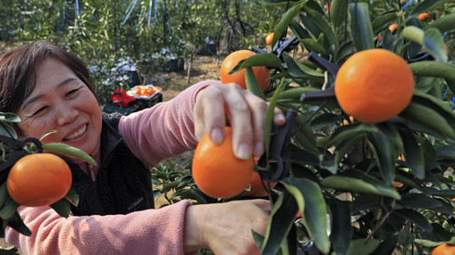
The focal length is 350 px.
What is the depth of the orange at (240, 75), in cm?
70.3
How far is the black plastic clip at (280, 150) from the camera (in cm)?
44.9
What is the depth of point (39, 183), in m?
0.575
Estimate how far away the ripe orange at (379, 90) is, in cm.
38.7
